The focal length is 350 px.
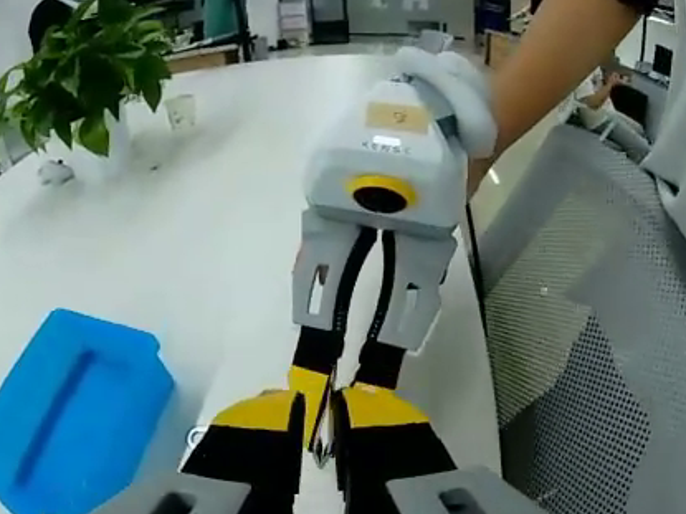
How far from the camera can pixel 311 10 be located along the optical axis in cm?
526.7

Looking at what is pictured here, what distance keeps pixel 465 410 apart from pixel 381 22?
6.756 meters

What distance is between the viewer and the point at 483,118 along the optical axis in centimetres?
13.0

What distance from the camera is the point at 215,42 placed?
138.2 cm

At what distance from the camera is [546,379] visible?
0.257 meters

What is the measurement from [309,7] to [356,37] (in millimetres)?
1052

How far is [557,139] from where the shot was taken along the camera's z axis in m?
0.247

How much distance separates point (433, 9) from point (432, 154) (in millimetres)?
6773

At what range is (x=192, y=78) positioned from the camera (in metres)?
1.258

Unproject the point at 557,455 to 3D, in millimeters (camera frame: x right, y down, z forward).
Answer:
(165, 153, 196)

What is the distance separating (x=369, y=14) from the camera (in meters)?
5.235

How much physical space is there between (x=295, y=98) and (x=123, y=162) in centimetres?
46.6

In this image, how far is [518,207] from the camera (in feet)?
0.971

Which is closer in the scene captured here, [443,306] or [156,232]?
[443,306]

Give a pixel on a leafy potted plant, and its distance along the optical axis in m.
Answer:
(86,85), 0.363 m

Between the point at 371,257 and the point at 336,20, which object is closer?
the point at 371,257

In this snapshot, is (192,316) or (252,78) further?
(252,78)

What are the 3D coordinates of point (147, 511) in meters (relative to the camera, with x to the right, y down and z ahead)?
(-0.033, 0.046, 0.042)
